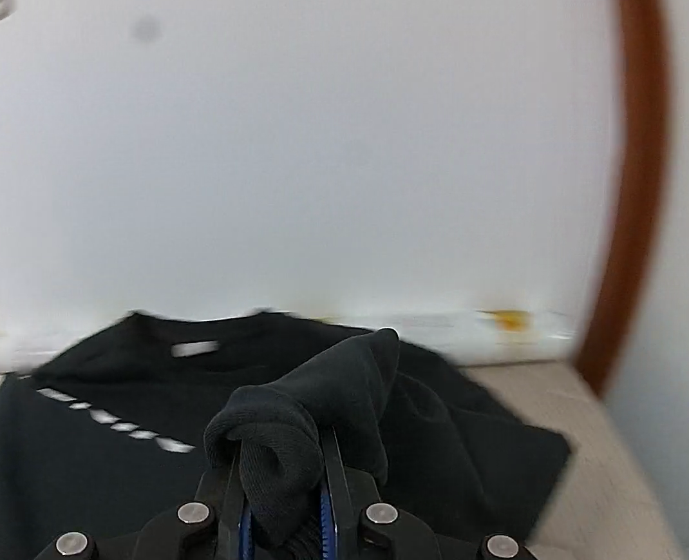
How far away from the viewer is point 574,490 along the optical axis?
291mm

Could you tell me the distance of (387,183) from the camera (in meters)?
0.43

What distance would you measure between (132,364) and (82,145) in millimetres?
265

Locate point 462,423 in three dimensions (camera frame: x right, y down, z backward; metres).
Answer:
(0.101, 0.115, -0.306)

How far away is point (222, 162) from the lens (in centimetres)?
40.0

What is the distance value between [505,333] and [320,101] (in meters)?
0.34

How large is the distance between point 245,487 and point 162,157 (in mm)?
398

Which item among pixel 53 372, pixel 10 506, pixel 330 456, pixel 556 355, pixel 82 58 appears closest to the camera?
pixel 330 456

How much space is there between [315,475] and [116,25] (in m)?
0.47

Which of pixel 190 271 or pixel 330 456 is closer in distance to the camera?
pixel 330 456

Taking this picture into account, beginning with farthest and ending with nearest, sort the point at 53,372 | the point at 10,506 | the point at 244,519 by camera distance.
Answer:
the point at 53,372 → the point at 10,506 → the point at 244,519

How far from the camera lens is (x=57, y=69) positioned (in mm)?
322

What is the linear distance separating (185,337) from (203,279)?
74mm

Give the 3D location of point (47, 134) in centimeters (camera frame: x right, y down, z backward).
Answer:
(-33.5, -19.0, -35.0)

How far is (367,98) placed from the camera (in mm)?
391

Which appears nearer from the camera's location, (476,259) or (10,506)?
(10,506)

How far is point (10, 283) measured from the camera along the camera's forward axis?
1.347 feet

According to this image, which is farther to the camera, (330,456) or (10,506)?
(10,506)

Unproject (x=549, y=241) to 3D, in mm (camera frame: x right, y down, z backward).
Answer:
(273, -58, -478)

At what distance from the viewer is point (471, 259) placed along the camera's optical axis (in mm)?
476

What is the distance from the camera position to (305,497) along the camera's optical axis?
0.09 meters

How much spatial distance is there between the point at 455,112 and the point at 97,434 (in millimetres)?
509

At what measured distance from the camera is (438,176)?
0.43 metres
